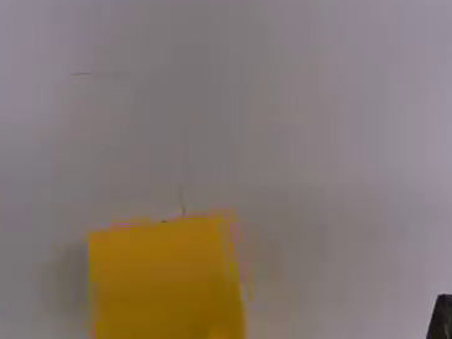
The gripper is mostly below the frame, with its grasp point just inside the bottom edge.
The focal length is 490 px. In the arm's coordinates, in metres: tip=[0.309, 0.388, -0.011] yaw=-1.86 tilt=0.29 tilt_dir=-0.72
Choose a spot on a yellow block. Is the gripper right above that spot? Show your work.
Yellow block: pixel (171, 306)
Going straight down, the gripper lands at: (194, 327)
Error right in the image ≈ -0.005 m
Error up in the image ≈ 0.005 m
Image right, in the arm's axes = (cos(yaw), sin(yaw)) = (cos(-1.86), sin(-1.86)) = (-0.285, -0.958)
Image up, in the arm's axes = (-sin(yaw), cos(yaw)) = (0.958, -0.285)
Move = error right · image right + error up · image up = -0.005 · (-0.285, -0.958) + 0.005 · (0.958, -0.285) = (0.006, 0.003) m
Goal = tip + move = (0.309, 0.388) + (0.006, 0.003) = (0.315, 0.391) m
Length of the move = √(0.006² + 0.003²) = 0.007 m
Lined up (within 0.02 m)? 0.007 < 0.02, so yes
